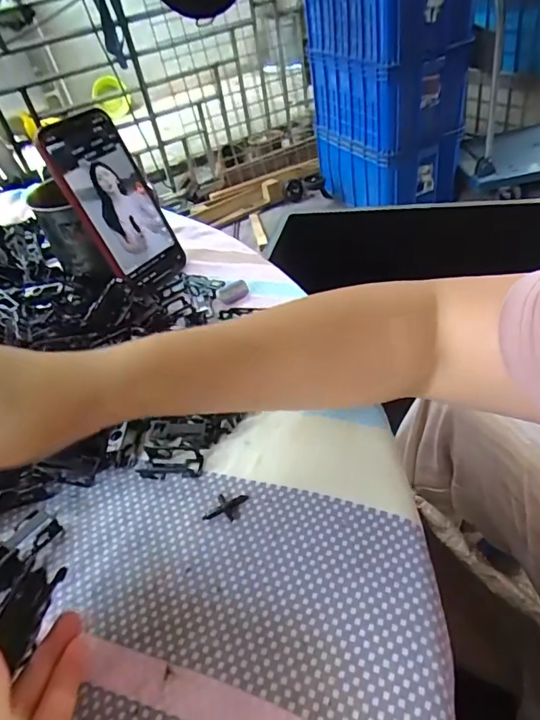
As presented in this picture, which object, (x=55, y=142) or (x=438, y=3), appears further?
(x=438, y=3)

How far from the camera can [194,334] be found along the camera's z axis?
260 millimetres

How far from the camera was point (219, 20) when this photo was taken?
7.646 feet

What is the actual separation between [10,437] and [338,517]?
0.172 metres

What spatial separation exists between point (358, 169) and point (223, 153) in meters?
0.891

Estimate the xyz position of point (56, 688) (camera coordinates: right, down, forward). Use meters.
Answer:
(-0.092, 0.142, 0.208)

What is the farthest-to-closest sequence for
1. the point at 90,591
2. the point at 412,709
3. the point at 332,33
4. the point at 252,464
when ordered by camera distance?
1. the point at 332,33
2. the point at 252,464
3. the point at 90,591
4. the point at 412,709

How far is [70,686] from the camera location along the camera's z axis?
211mm

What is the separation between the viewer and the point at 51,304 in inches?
18.26

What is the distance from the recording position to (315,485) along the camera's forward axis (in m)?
0.289

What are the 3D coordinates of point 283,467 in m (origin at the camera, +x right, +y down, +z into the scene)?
(0.009, 0.068, 0.303)

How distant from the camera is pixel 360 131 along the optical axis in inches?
81.91

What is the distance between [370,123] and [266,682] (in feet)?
7.063

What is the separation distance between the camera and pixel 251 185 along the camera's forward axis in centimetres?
255.2

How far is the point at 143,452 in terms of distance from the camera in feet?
1.063

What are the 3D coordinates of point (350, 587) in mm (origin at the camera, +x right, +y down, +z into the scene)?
(41, 115, 241)

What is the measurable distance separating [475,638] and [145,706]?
1.598 feet

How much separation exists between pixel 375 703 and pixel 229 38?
2870 mm

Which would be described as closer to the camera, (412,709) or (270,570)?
(412,709)

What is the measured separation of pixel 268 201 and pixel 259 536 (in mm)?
2546

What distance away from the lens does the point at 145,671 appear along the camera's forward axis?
0.748ft

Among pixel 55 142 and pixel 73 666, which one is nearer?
pixel 73 666

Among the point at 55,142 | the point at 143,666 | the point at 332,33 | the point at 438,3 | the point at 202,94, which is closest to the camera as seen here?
the point at 143,666
